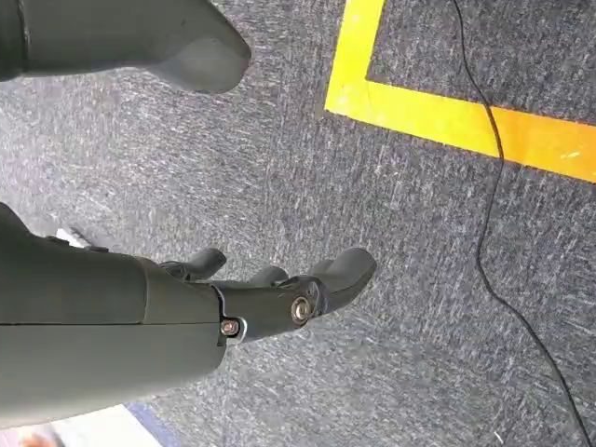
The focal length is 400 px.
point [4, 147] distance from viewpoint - 60.0 inches
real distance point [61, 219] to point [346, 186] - 45.3 inches
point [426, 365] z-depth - 29.1 inches
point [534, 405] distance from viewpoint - 25.6 inches
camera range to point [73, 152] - 48.4 inches
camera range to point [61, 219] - 54.8 inches
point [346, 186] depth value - 29.1 inches
